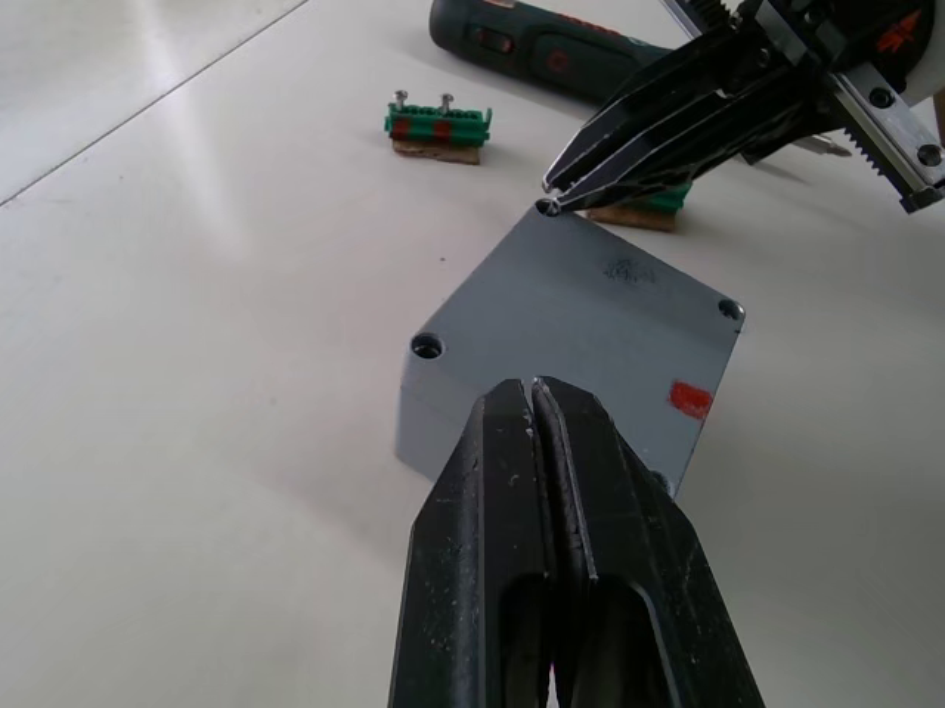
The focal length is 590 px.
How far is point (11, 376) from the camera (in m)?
0.181
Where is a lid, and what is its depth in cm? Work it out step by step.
Location: (585, 332)
Endpoints: (444, 305), (707, 410)
Apparent span = √((707 − 444)² + (410 − 305)²) = 283 px
Actual span ≈ 7.3 cm
Depth = focal length × actual span ÷ apparent span = 590 × 7.3 ÷ 283 = 15.2 cm
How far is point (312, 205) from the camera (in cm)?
24.6
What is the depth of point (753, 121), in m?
0.164
